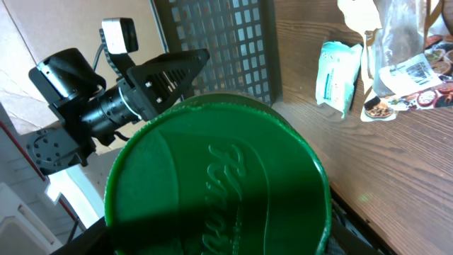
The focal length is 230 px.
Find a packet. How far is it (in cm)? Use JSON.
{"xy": [340, 57], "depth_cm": 35.5}
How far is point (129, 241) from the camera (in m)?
0.067
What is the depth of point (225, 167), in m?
0.065
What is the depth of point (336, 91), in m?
0.382
